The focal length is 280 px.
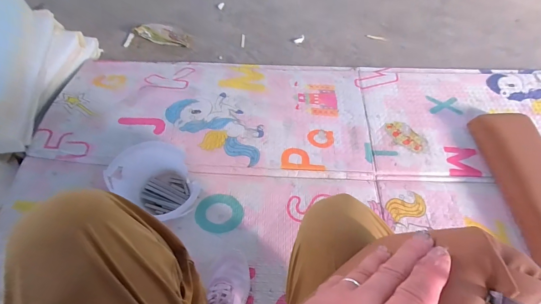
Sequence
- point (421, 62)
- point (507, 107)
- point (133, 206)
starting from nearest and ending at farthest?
point (133, 206)
point (507, 107)
point (421, 62)

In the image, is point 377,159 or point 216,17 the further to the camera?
point 216,17

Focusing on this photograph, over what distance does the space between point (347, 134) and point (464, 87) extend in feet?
1.462

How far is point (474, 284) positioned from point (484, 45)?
1.208m

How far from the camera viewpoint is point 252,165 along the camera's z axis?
0.764 m

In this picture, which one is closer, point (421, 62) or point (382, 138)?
point (382, 138)

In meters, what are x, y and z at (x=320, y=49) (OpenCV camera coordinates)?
(0.184, -0.375, 1.042)

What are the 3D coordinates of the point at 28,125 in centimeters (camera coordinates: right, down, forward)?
(-60.0, -6.5, 70.4)

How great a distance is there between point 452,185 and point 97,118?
3.236ft

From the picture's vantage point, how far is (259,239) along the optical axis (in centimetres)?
68.2

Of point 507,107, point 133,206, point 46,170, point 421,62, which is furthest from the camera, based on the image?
point 421,62

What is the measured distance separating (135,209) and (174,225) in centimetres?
35.9

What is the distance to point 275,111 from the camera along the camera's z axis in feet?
2.820

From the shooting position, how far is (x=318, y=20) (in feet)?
3.678

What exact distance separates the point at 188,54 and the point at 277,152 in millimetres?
526

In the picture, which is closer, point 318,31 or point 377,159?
point 377,159

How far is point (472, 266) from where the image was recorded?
0.181 meters

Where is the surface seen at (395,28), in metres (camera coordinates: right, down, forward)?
(0.486, -0.479, 1.101)

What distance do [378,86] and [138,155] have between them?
2.450ft

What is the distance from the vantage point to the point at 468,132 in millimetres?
829

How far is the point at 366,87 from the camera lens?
36.55 inches

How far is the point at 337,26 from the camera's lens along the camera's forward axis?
1103 millimetres

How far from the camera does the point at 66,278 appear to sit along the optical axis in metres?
0.259
